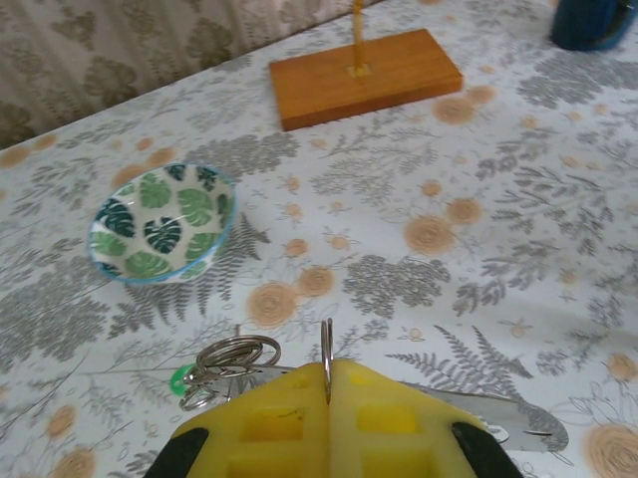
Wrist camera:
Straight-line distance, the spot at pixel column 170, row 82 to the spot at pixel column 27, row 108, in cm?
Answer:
about 18 cm
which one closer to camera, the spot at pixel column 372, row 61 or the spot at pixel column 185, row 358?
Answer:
the spot at pixel column 185, row 358
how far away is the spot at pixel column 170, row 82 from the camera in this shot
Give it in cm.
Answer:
about 55 cm
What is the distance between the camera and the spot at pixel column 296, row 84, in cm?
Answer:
about 46 cm
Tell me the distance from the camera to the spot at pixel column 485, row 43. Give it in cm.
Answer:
about 49 cm
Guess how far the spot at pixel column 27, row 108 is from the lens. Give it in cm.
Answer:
about 49 cm
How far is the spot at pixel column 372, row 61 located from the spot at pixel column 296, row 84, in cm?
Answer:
about 10 cm
